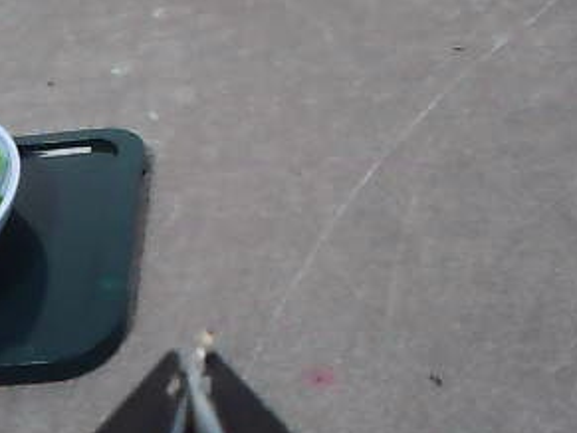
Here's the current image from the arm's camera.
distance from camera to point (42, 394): 301 mm
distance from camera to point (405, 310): 327 mm
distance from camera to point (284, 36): 536 mm
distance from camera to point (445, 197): 385 mm
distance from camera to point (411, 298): 333 mm
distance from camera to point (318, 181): 401 mm
